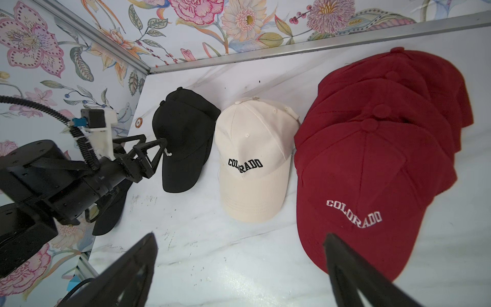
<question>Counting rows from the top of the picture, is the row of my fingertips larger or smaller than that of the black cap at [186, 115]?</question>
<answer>larger</answer>
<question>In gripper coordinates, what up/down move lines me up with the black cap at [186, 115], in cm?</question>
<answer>4.6 down</answer>
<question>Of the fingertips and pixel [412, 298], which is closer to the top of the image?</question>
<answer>the fingertips</answer>
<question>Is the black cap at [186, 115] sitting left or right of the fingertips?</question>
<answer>left</answer>
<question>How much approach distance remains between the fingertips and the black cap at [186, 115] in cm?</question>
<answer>37.8</answer>
